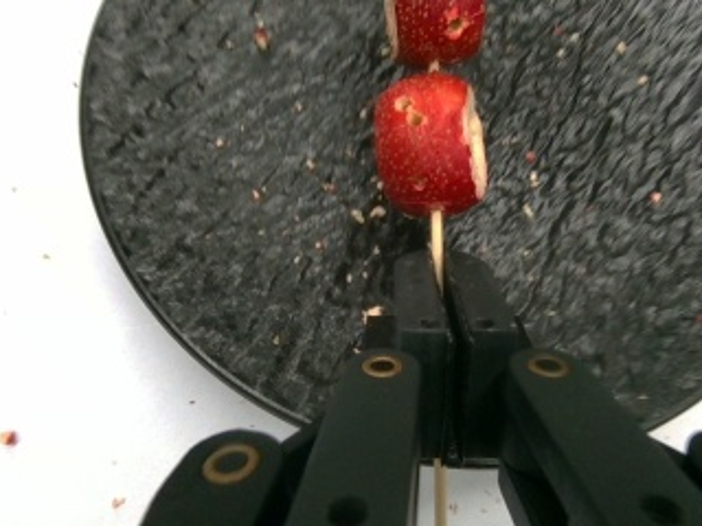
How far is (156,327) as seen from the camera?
13.3cm

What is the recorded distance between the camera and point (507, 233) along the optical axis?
133mm

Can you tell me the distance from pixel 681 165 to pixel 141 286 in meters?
0.15

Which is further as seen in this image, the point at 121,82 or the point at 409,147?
the point at 121,82

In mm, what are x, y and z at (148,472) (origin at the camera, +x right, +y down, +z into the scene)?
(-50, 53, 122)

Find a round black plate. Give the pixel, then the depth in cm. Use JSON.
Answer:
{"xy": [198, 187], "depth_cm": 12.8}

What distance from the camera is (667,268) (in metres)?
0.13

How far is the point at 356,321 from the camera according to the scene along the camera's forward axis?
11.9 cm

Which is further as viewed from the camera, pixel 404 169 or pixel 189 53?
pixel 189 53

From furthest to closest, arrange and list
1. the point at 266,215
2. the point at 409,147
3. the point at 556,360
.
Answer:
the point at 266,215 → the point at 409,147 → the point at 556,360

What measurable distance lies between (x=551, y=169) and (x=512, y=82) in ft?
0.11

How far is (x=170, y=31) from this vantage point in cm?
13.9

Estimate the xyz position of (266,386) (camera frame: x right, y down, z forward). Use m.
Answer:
(-0.018, 0.027, 0.107)

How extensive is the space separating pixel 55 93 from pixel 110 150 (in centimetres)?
5.0

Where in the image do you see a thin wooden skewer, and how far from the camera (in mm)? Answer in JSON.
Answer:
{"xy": [435, 237], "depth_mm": 97}

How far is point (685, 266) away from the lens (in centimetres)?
12.5

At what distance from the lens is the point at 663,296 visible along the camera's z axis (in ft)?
0.40

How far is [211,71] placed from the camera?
0.459 feet

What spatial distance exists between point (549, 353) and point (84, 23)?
176 millimetres
